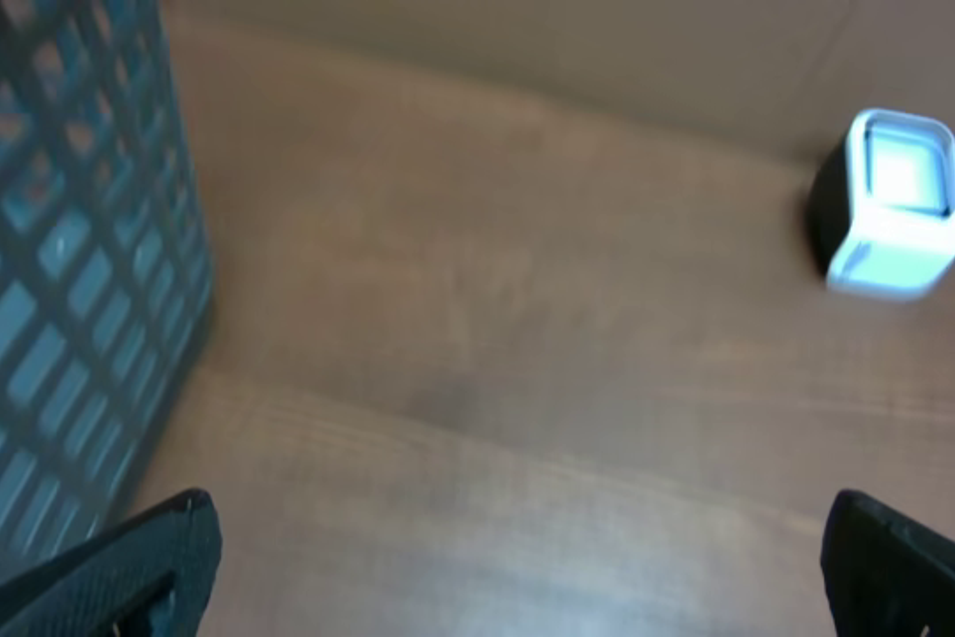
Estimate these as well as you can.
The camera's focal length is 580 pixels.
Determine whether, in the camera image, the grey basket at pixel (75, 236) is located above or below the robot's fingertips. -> above
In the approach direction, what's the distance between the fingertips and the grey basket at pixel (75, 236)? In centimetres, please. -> 12.1
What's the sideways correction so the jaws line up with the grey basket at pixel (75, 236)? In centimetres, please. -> left: 15.3
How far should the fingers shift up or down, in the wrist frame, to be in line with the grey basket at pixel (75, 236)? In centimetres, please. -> up: 1.1
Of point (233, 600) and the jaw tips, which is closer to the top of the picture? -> the jaw tips
